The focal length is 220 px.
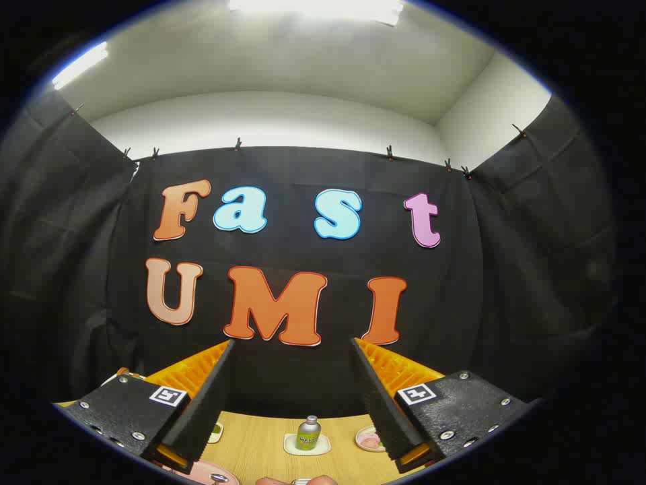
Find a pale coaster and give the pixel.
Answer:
[323, 444]

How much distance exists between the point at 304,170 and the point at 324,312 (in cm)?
68.4

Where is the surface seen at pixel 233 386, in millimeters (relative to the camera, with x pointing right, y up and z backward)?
(-303, -601, -584)

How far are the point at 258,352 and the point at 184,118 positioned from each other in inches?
87.05

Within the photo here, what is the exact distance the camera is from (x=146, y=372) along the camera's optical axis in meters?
0.553

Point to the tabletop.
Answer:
[262, 444]

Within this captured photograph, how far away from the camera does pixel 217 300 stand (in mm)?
698

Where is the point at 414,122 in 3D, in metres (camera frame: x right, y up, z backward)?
(1.126, 1.602, -2.051)

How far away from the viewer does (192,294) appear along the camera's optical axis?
2.273ft

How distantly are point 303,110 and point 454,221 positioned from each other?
1767mm

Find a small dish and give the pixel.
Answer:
(370, 440)

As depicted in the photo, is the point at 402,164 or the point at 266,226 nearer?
the point at 266,226

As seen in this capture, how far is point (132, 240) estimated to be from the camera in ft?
2.374

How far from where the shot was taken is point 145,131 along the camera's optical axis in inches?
51.03

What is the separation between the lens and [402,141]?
1.880 meters

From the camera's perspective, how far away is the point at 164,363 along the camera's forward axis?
23.00 inches

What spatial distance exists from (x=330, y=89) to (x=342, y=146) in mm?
1005

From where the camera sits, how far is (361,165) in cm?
98.0

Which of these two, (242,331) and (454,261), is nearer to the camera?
(242,331)

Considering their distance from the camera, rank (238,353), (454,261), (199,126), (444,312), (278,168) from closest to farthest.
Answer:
(238,353) → (444,312) → (454,261) → (278,168) → (199,126)
